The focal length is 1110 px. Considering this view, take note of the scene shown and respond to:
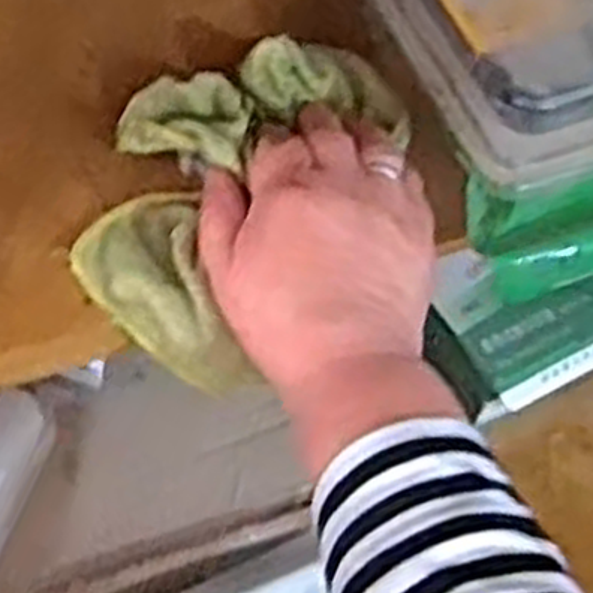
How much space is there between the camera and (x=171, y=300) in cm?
45.4

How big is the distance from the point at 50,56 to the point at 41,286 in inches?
5.04

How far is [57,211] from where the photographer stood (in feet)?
1.578

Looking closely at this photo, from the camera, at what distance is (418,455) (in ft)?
1.240

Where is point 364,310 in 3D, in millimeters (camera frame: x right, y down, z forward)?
(25, 5, 423)

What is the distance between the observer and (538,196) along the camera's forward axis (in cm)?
46.7

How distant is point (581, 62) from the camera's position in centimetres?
43.9

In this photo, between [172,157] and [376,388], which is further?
[172,157]

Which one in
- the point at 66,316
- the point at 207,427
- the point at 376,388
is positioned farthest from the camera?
the point at 207,427

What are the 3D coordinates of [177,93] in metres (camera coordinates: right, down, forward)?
(-0.053, -0.090, 0.483)

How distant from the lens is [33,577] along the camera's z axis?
21.98 inches

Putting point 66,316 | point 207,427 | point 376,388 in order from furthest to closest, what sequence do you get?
1. point 207,427
2. point 66,316
3. point 376,388

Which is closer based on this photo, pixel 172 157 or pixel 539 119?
pixel 539 119

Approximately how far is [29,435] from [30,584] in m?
0.070

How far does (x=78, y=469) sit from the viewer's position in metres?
0.588

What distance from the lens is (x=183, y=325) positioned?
451 mm

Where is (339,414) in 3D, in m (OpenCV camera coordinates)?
(0.015, 0.040, 0.402)

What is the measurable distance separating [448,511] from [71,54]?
28.6 cm

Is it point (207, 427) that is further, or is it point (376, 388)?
point (207, 427)

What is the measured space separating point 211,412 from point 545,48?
0.270 m

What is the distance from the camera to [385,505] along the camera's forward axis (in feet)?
1.218

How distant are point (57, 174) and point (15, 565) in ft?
0.653

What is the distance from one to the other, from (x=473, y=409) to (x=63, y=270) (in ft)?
1.112
